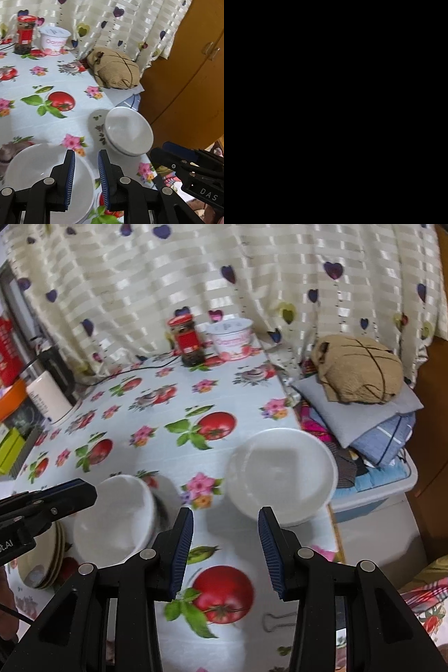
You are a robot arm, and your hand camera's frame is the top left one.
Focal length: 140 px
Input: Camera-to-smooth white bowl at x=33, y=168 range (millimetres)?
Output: 147 mm
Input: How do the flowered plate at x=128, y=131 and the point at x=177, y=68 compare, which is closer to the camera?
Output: The flowered plate at x=128, y=131
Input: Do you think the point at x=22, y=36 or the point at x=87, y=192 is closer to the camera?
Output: The point at x=87, y=192
